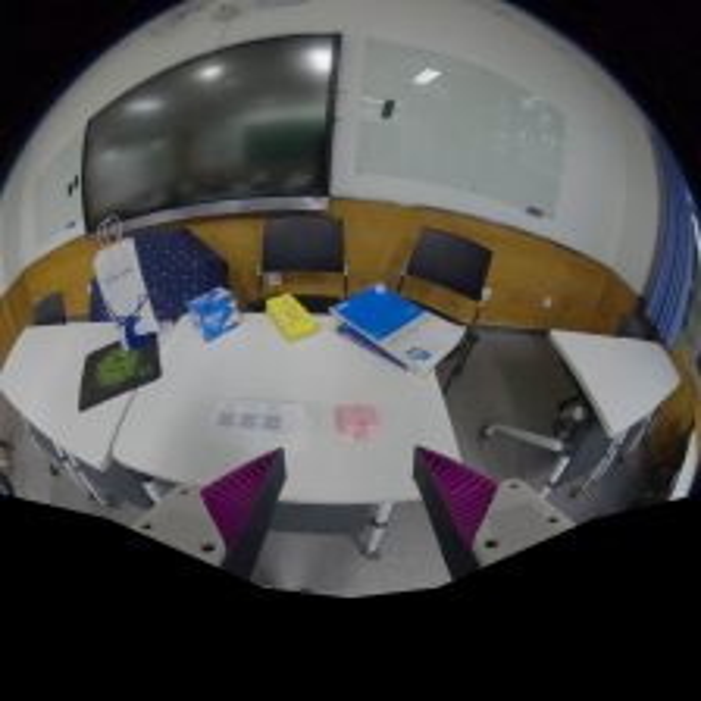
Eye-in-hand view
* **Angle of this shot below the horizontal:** 42 deg
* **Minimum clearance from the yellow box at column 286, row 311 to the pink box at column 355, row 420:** 0.23 m
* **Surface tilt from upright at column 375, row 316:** 86 deg
